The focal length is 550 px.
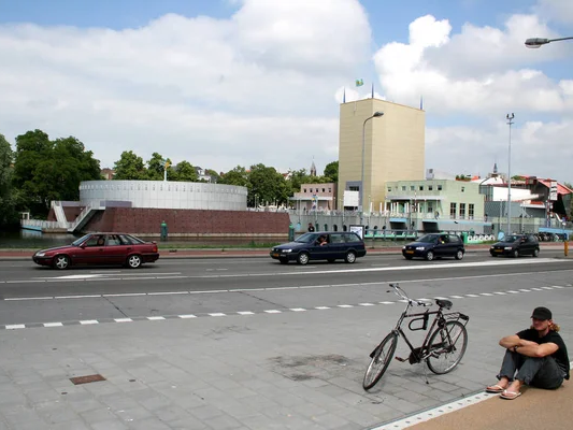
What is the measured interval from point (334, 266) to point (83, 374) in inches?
752

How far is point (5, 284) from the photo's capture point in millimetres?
15230

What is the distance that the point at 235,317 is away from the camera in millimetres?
11295

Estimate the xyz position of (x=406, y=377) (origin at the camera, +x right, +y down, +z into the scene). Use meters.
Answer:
(1.52, 2.06, 6.95)

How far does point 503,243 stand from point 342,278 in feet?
67.2

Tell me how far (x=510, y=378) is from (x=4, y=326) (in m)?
8.31

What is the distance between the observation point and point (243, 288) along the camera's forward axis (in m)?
16.0

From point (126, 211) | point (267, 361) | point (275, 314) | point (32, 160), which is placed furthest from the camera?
point (32, 160)

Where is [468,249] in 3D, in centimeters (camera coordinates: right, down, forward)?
(1466, 282, 4447)

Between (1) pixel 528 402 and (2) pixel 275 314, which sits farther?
(2) pixel 275 314

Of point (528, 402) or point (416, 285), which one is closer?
point (528, 402)

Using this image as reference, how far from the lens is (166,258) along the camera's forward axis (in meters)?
27.0

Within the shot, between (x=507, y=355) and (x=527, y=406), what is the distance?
73 cm

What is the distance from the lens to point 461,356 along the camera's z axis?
297 inches

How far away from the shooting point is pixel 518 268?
27.1 meters

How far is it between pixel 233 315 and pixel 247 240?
174ft

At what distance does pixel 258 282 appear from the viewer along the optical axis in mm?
17814

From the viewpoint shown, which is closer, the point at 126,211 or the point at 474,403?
the point at 474,403

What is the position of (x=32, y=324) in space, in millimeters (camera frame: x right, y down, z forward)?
(-4639, 1996, 9923)

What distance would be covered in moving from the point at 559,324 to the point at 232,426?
8714 millimetres

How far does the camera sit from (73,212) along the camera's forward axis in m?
70.0

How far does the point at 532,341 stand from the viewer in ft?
20.7

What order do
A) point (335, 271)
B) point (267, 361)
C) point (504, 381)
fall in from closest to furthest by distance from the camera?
point (504, 381)
point (267, 361)
point (335, 271)
